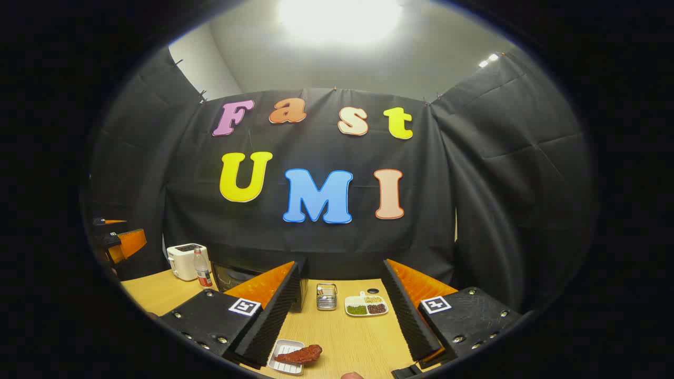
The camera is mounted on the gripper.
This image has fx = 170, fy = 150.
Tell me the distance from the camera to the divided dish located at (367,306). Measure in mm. Maybe 474 millimetres.
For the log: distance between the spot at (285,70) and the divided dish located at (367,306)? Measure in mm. ~2749 millimetres
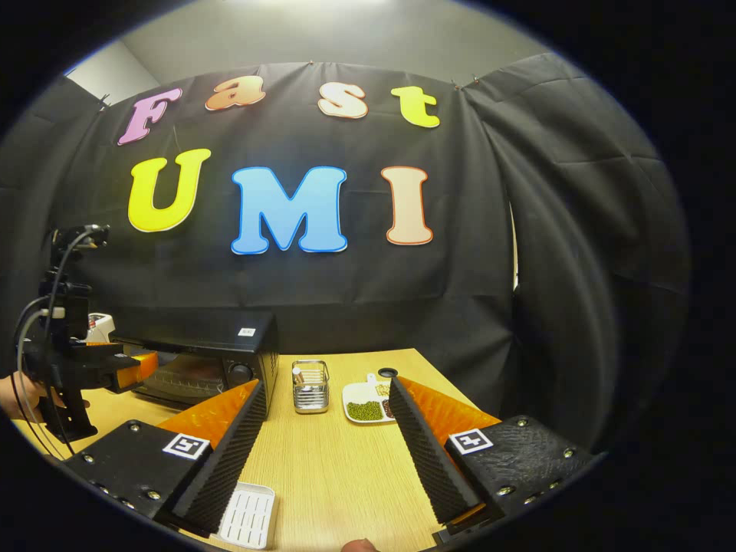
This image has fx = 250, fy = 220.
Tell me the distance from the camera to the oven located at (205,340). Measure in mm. Maybe 332 millimetres.
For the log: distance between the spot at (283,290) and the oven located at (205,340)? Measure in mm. ~356 millimetres
